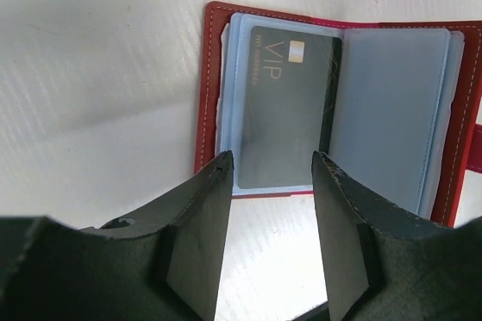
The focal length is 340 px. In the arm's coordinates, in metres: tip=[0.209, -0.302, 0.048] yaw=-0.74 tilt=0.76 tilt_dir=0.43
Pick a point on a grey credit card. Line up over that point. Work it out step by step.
Grey credit card: pixel (282, 110)
Going straight down, the gripper lands at: (251, 142)
Offset right in the image ≈ 0.017 m
Offset up in the image ≈ 0.016 m
Image right, in the arm's axes = (cos(yaw), sin(yaw)) = (cos(-0.74), sin(-0.74)) = (0.738, -0.674)
Image up, in the arm's axes = (-sin(yaw), cos(yaw)) = (0.674, 0.738)
Move = offset right · image right + offset up · image up = 0.017 · (0.738, -0.674) + 0.016 · (0.674, 0.738) = (0.023, 0.000) m
New position = tip + move = (0.209, -0.302) + (0.023, 0.000) = (0.232, -0.302) m
Distance to move = √(0.023² + 0.000²) = 0.023 m
Lined up before the move (within 0.02 m)? 0.023 ≥ 0.02, so no
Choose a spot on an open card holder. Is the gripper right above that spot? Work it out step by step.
Open card holder: pixel (390, 115)
Going straight down, the gripper lands at: (251, 142)
Offset right in the image ≈ 0.056 m
Offset up in the image ≈ 0.017 m
Image right, in the arm's axes = (cos(yaw), sin(yaw)) = (cos(-0.74), sin(-0.74)) = (0.738, -0.674)
Image up, in the arm's axes = (-sin(yaw), cos(yaw)) = (0.674, 0.738)
Move = offset right · image right + offset up · image up = 0.056 · (0.738, -0.674) + 0.017 · (0.674, 0.738) = (0.053, -0.025) m
New position = tip + move = (0.209, -0.302) + (0.053, -0.025) = (0.262, -0.327) m
Distance to move = √(0.053² + (-0.025)²) = 0.059 m
Lined up (within 0.02 m)? 0.059 ≥ 0.02, so no
